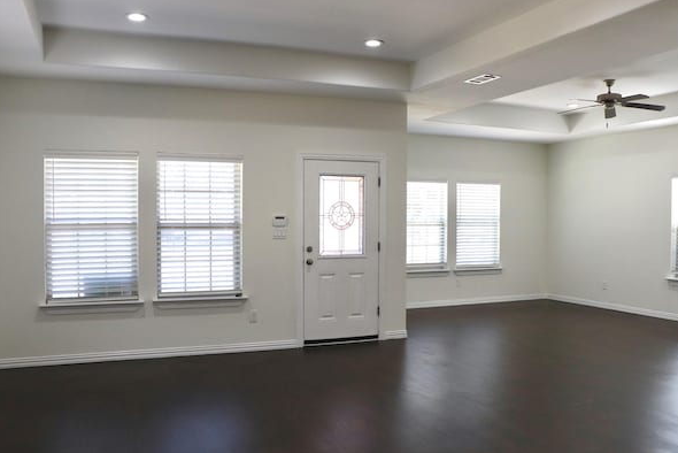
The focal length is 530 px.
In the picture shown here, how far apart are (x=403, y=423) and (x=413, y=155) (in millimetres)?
5199

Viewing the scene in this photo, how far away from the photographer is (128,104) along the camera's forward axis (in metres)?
5.13

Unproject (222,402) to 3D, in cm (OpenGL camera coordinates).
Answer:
(-87, -132, -396)

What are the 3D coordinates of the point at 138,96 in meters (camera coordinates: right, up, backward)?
(-1.94, 1.26, -5.17)

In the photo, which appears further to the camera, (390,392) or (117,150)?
(117,150)

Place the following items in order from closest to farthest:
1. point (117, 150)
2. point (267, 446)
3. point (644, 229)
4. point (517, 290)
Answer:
point (267, 446) → point (117, 150) → point (644, 229) → point (517, 290)

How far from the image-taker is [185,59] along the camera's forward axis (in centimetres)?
472

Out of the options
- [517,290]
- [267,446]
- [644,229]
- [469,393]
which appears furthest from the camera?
[517,290]

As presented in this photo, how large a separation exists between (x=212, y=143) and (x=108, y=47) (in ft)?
4.15

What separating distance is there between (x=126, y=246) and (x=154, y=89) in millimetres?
1551

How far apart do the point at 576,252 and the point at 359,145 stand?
478cm

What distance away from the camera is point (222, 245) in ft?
17.9

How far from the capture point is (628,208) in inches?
306

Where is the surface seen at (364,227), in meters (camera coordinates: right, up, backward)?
(0.29, -0.01, -5.92)

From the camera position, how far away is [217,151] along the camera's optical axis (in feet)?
17.7

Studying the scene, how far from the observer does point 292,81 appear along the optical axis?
5007 millimetres

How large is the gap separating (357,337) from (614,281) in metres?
4.49

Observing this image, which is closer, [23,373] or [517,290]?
[23,373]

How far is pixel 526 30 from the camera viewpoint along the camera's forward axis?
4.02 m

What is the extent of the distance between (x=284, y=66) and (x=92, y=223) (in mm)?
2348

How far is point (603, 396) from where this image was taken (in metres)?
4.12

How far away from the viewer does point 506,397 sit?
4093 mm

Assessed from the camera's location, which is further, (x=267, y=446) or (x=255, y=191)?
(x=255, y=191)
